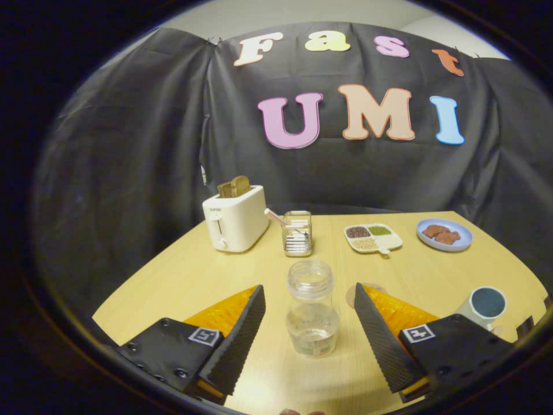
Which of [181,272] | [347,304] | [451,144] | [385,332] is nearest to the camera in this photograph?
[385,332]

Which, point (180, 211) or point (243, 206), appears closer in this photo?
point (243, 206)

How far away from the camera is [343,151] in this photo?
69.5 centimetres

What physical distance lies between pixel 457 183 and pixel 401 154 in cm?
35.6

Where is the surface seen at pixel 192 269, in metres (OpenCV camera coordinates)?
(-0.204, 0.159, 0.390)

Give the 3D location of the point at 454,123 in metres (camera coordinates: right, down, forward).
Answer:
(0.790, -0.485, 0.489)

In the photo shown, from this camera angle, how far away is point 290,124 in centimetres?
70.8

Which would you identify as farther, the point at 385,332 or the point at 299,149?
the point at 299,149

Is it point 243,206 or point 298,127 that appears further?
point 298,127

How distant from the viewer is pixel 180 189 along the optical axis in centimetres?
78.0

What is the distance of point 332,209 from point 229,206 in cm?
51.2

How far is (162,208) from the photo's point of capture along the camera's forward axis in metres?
0.71

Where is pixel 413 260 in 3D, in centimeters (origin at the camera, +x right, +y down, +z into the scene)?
(31.2, 14.3, 33.6)

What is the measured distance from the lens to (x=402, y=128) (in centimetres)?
58.9

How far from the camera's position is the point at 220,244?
0.45m

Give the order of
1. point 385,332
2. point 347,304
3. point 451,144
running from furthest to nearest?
point 451,144, point 347,304, point 385,332

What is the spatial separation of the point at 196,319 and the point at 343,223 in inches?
20.31

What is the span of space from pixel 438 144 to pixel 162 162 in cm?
120.1

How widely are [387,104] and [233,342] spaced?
0.89 meters

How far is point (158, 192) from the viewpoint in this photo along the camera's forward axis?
2.241 ft

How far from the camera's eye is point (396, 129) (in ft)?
1.97

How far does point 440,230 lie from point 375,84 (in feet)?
2.33

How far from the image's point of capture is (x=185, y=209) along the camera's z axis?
0.81 m
